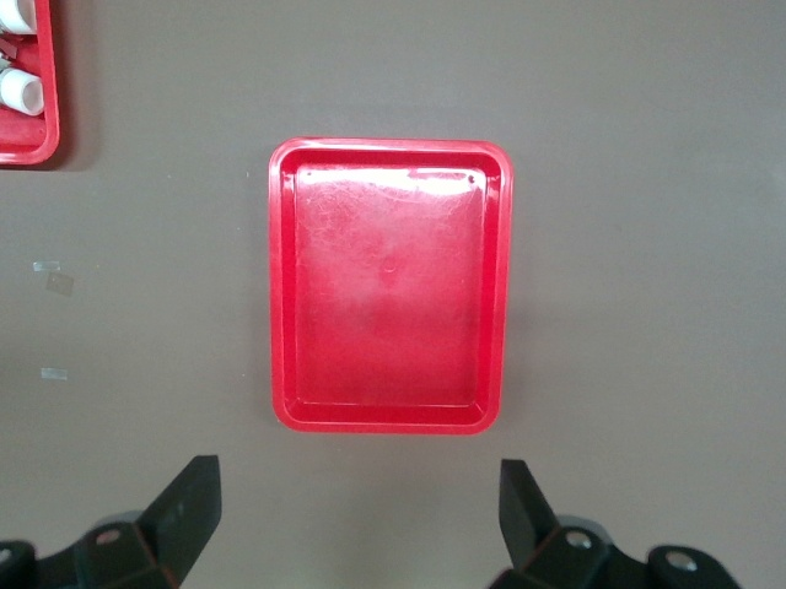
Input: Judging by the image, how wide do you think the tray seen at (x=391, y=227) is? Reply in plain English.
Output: The tray seen at (x=391, y=227) measures 26.6 cm across.
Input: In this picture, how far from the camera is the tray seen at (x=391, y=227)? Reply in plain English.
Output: Measured from the camera, the tray seen at (x=391, y=227) is 55.1 cm away.
